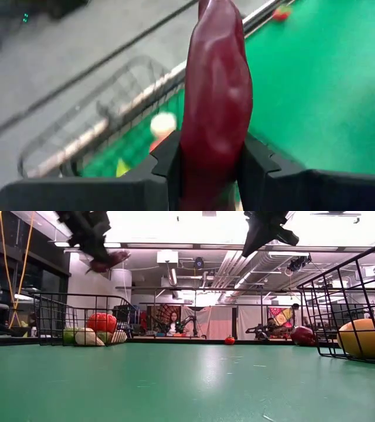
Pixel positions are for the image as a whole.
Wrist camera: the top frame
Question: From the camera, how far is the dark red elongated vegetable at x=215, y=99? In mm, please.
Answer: about 79 mm

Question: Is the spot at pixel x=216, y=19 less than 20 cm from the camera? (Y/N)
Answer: Y

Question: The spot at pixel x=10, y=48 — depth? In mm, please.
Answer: about 2133 mm

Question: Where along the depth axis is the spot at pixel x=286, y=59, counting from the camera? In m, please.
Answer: about 0.409 m

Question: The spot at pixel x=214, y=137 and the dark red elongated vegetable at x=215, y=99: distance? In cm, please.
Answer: about 1.6 cm

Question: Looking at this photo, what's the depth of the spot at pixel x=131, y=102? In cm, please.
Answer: about 40.1 cm

